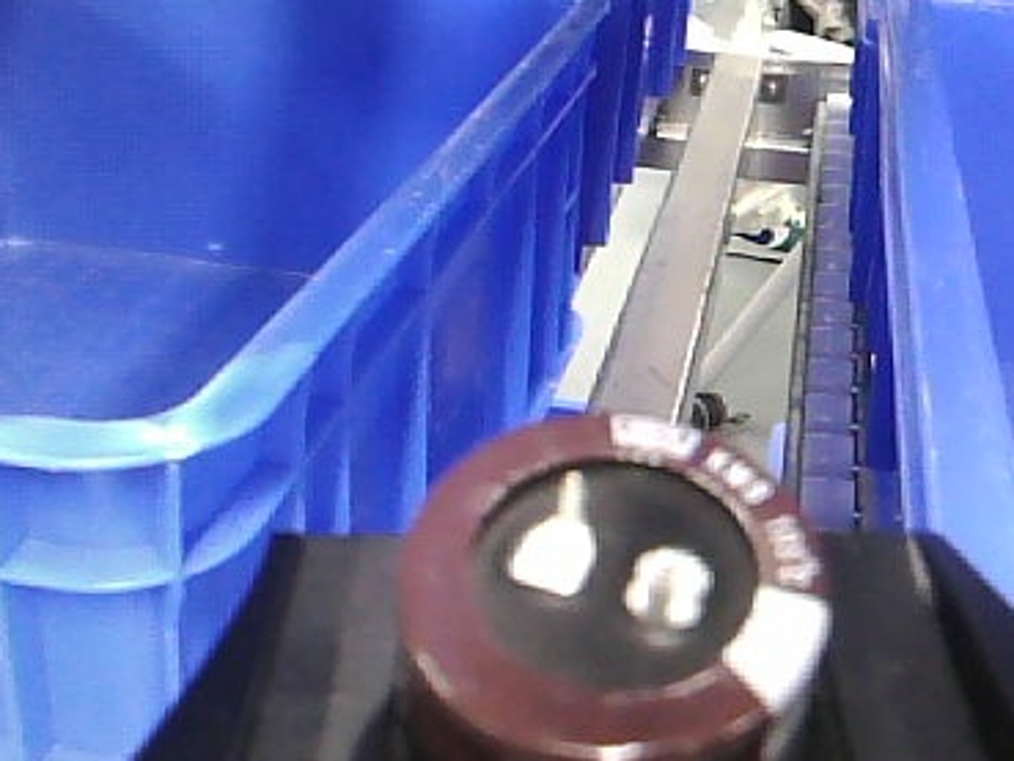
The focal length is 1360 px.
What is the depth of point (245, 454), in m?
0.26
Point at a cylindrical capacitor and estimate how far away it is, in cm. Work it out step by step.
Location: (614, 581)
Edge pixels: (410, 692), (806, 692)
Span in pixels = 806 − 410 = 396 px
Actual span ≈ 2.4 cm
Distance = focal length × actual span ÷ span in pixels = 1360 × 2.4 ÷ 396 = 8.2 cm
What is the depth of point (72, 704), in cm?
25.8
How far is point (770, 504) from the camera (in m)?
0.09
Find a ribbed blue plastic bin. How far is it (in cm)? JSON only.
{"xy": [130, 273], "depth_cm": 66.6}
